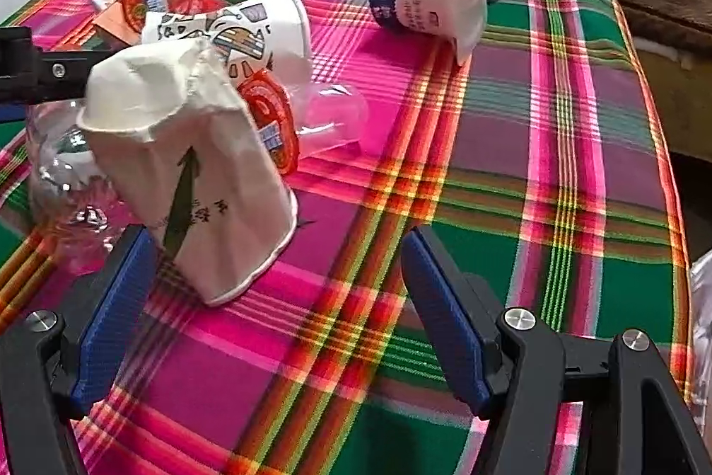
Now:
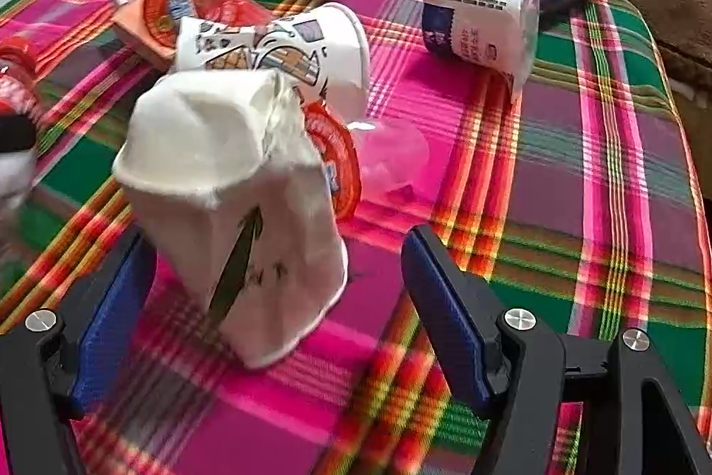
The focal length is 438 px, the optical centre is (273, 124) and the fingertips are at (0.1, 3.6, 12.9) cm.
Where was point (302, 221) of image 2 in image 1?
[231, 159]
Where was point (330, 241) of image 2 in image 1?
[266, 182]
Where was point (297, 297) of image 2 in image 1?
[242, 234]
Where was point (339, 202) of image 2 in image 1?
[284, 156]
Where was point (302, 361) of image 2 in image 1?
[258, 298]
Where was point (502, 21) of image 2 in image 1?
out of view
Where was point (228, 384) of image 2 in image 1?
[192, 321]
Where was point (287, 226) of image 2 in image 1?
[219, 164]
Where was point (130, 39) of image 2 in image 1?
[113, 41]
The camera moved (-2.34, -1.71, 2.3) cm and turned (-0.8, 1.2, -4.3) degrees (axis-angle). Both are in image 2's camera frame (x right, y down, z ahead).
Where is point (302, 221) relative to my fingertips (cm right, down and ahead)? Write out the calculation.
In image 1: (231, 159)
Lens distortion: small
With the camera's turn undone = (231, 159) rotated by (0.8, -1.2, 4.3) degrees = (219, 149)
Shift in x = 219 − 302 = -83 px
Pixels from centre = 219 − 273 = -54 px
Depth = (focal length × move right − pixels from centre × move ahead) ÷ shift = (438 × (-2.34) − (-54) × 2.3) ÷ (-83) = (-1024.92 − (-124.2)) ÷ (-83) = -900.72 ÷ (-83) = 10.9 cm
Right of the camera = (x − centre x) × depth ÷ focal length = (302 − 273) × 10.9 ÷ 438 = 0.7 cm
Down from the camera = (y − centre y) × depth ÷ focal length = (221 − 124) × 10.9 ÷ 438 = 2.4 cm
Offset = (right, down, depth) − fingertips = (0.7, 2.4, 10.9) − (0.1, 3.6, 12.9) = (0.6, -1.2, -2.0) cm
Between the fingers? maybe
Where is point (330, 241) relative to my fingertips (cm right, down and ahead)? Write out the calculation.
In image 1: (266, 182)
Lens distortion: small
With the camera's turn undone = (266, 182) rotated by (0.8, -1.2, 4.3) degrees = (253, 175)
Shift in x = 253 − 330 = -77 px
Pixels from centre = 253 − 273 = -20 px
Depth = (focal length × move right − pixels from centre × move ahead) ÷ shift = (438 × (-2.34) − (-20) × 2.3) ÷ (-77) = (-1024.92 − (-46)) ÷ (-77) = -978.92 ÷ (-77) = 12.7 cm
Right of the camera = (x − centre x) × depth ÷ focal length = (330 − 273) × 12.7 ÷ 438 = 1.7 cm
Down from the camera = (y − centre y) × depth ÷ focal length = (241 − 124) × 12.7 ÷ 438 = 3.4 cm
Offset = (right, down, depth) − fingertips = (1.7, 3.4, 12.7) − (0.1, 3.6, 12.9) = (1.6, -0.2, -0.2) cm
Between the fingers? yes
